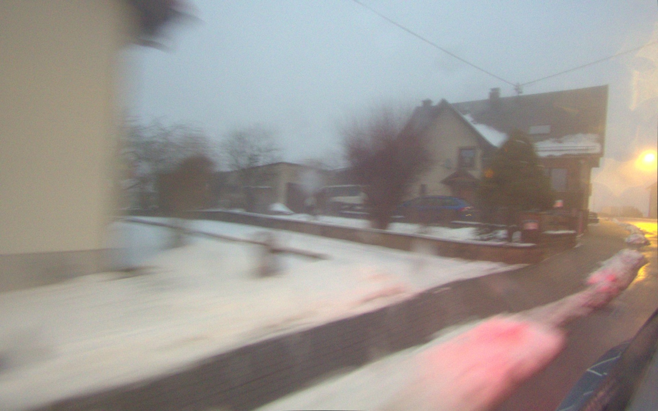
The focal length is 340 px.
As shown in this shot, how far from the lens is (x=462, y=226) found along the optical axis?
14.1 meters

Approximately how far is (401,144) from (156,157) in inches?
233

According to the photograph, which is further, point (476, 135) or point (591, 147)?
point (476, 135)

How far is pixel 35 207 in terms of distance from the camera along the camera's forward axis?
433cm

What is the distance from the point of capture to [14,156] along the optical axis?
4152 mm

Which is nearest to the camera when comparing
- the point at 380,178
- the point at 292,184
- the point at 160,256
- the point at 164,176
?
the point at 160,256

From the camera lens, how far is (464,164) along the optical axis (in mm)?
21699

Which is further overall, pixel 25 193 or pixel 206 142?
pixel 206 142

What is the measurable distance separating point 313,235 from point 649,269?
8423mm

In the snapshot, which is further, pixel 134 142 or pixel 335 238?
pixel 335 238

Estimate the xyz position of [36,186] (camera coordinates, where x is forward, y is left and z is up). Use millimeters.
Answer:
(4322, 3663, 183)

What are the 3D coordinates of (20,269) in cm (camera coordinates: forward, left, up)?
(421, 377, -81)

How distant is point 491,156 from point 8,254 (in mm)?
10095

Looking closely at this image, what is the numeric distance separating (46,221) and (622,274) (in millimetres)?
9893

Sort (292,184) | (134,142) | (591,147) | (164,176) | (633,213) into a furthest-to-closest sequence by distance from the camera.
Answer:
(633,213) > (292,184) > (591,147) > (164,176) > (134,142)

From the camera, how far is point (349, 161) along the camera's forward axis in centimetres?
987

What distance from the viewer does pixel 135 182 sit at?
206 inches

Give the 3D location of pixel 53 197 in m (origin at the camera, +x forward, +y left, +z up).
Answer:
(4.47, 3.56, 0.05)

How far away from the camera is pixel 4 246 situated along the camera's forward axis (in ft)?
13.5

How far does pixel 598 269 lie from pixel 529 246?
1.67 meters

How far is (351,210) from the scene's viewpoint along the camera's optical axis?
17.9 metres

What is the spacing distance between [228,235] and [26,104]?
18.1 feet

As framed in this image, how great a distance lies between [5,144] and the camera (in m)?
4.10
